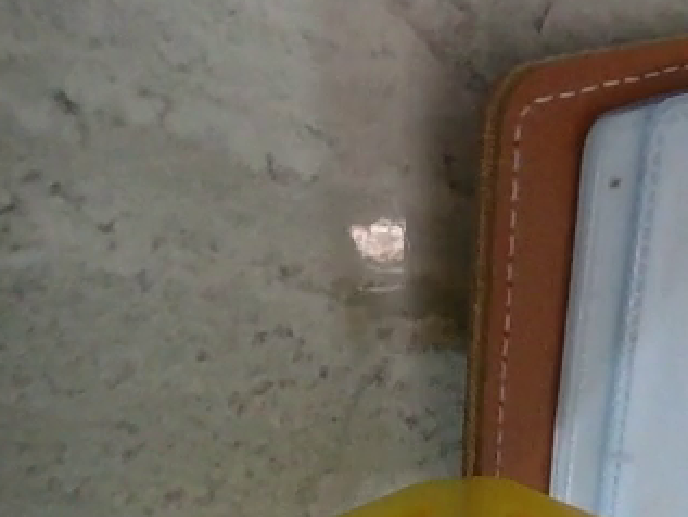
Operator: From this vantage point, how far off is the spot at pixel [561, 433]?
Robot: The camera is separated from the spot at pixel [561, 433] by 9.6 centimetres.
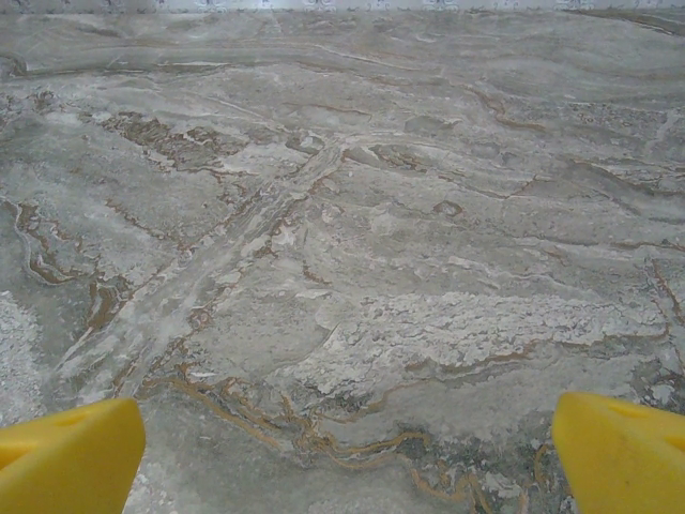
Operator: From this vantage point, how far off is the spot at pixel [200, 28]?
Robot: The camera is separated from the spot at pixel [200, 28] by 40.4 centimetres.
